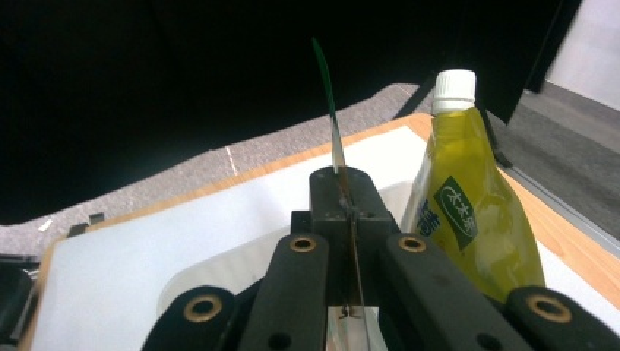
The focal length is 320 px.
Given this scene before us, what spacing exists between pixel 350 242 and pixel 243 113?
1.23 meters

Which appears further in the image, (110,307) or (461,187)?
(110,307)

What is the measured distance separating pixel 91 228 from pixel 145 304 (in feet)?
0.56

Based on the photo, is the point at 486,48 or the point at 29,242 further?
the point at 29,242

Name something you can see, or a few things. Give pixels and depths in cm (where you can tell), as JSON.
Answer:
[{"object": "green tea bottle", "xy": [468, 212], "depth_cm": 14.6}, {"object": "bag", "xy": [331, 103]}]

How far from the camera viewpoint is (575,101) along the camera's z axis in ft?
4.71

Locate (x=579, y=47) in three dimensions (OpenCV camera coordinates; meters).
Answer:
(1.147, -0.540, 1.340)

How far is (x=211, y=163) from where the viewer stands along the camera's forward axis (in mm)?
1481

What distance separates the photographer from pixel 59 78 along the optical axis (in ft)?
2.96

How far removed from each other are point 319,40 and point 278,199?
0.94 m

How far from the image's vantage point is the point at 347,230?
3.24 inches

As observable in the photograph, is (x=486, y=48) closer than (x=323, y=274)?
No

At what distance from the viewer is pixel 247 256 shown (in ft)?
0.84

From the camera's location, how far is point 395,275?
0.06m

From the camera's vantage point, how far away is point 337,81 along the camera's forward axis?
1.33 meters

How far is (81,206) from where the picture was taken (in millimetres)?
1375

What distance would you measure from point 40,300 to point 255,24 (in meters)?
0.95

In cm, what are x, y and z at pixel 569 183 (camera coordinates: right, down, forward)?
(96.6, 3.2, 117.1)
